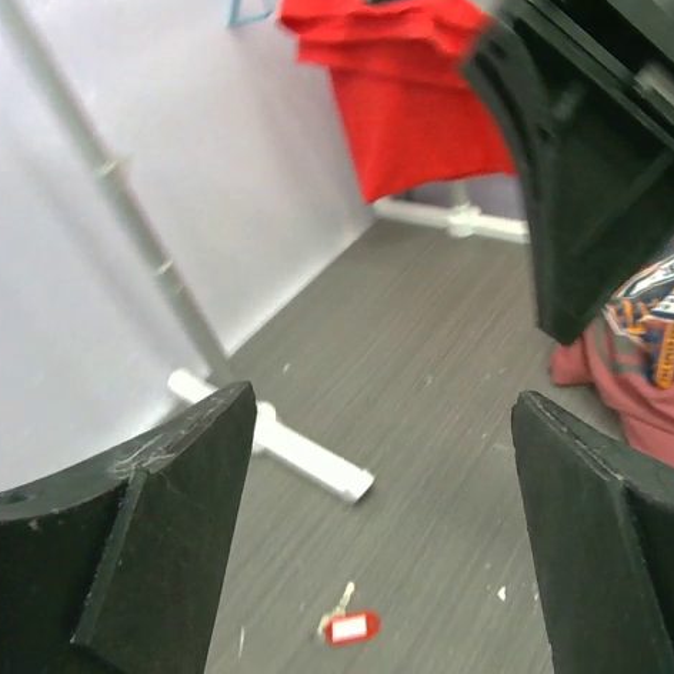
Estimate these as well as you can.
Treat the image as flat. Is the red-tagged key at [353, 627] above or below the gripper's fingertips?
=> Below
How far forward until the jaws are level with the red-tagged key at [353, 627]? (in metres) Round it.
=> 0.03 m
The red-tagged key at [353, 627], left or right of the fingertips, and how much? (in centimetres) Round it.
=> Left 3 cm
